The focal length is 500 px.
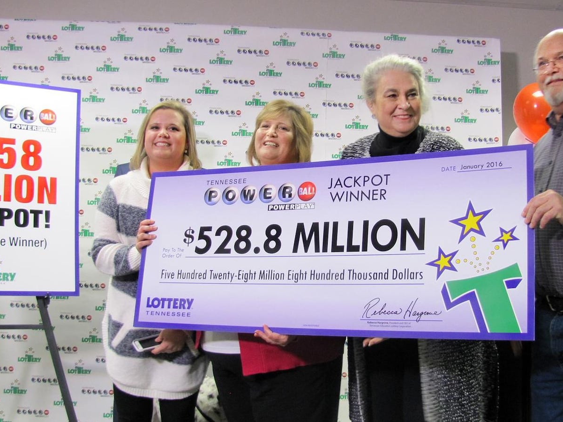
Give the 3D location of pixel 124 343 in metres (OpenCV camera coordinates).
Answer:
(-0.58, 0.48, 1.87)

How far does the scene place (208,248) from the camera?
5.50ft

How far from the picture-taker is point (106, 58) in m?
3.62

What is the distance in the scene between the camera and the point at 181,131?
6.78 ft

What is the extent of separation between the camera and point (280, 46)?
144 inches

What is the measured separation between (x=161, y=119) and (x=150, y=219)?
471 millimetres

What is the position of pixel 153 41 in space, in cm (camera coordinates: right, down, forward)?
(-91, -121, 363)

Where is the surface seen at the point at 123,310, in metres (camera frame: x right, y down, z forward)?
(-0.59, 0.37, 1.90)

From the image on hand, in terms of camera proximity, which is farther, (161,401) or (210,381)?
(210,381)

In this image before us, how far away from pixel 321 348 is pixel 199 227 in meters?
0.57

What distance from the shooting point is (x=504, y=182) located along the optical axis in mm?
1342

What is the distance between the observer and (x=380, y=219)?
1.47 m

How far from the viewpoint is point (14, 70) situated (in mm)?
3609

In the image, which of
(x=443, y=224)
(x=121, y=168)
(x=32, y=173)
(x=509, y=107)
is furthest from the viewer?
(x=509, y=107)

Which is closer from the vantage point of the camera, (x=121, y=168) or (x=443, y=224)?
(x=443, y=224)

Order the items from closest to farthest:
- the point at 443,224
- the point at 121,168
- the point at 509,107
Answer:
the point at 443,224 → the point at 121,168 → the point at 509,107

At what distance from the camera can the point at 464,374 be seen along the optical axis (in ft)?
4.65

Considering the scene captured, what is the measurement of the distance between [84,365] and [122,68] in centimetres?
206

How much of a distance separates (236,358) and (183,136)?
3.10ft

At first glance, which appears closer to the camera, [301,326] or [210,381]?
[301,326]

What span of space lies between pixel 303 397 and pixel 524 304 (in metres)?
0.67

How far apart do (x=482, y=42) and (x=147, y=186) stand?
9.12 feet

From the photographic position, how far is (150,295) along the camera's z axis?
171 cm
